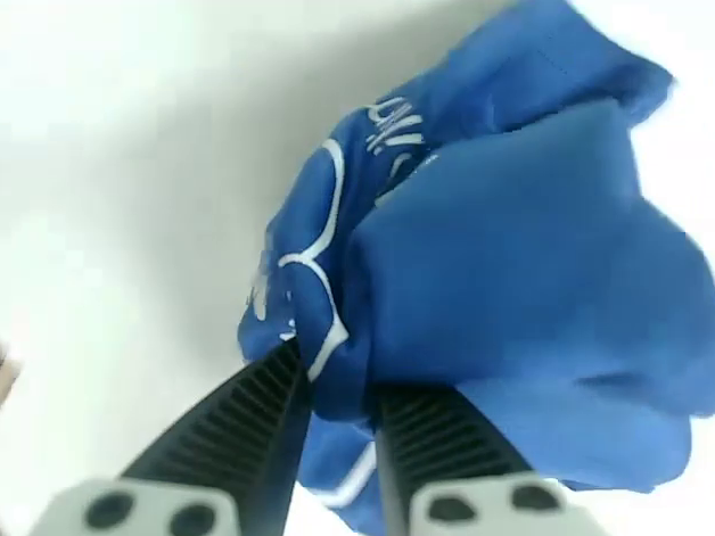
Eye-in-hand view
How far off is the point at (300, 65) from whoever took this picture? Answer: around 205 mm
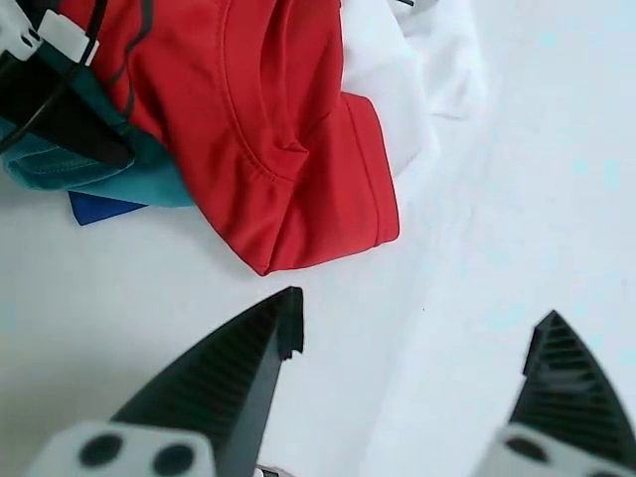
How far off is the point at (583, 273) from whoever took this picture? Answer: around 298 mm
